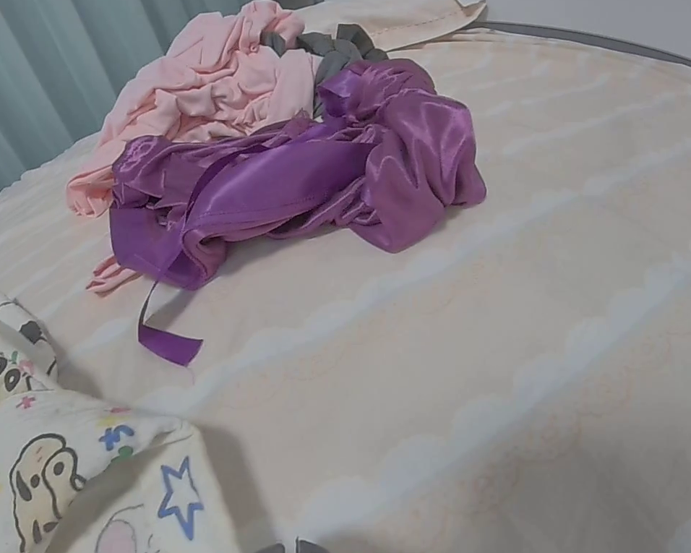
**Question:** Please compute the straight-line distance between the spot at (443, 460) and the spot at (121, 220).
A. 12 cm
B. 27 cm
C. 18 cm
D. 40 cm
**Answer:** B. 27 cm

**Question:** Which one is less deep in the scene, the spot at (121, 220) or the spot at (443, 460)?
A. the spot at (443, 460)
B. the spot at (121, 220)
**Answer:** A. the spot at (443, 460)

**Question:** camera to the spot at (47, 131) distance pls
A. 200 cm
B. 52 cm
C. 102 cm
**Answer:** C. 102 cm

**Question:** The spot at (405, 470) or the spot at (343, 141), which one's closer?
A. the spot at (405, 470)
B. the spot at (343, 141)
**Answer:** A. the spot at (405, 470)

